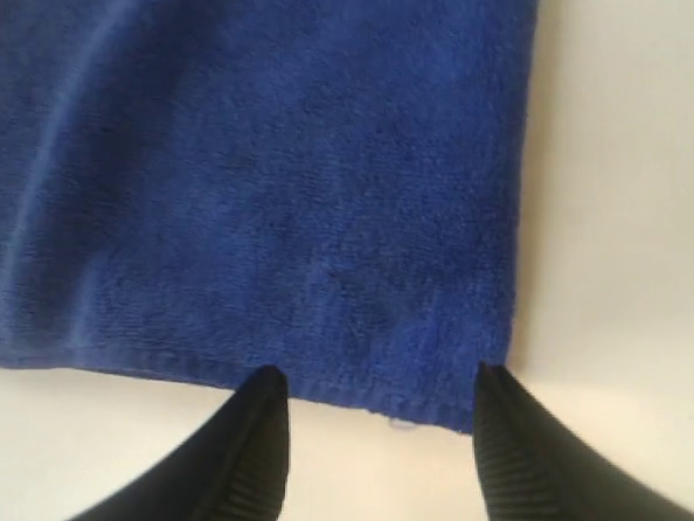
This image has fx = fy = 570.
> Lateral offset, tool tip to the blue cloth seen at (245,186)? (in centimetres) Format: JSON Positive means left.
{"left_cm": 3.9}
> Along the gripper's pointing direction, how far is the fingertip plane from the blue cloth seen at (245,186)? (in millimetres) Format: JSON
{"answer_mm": 66}
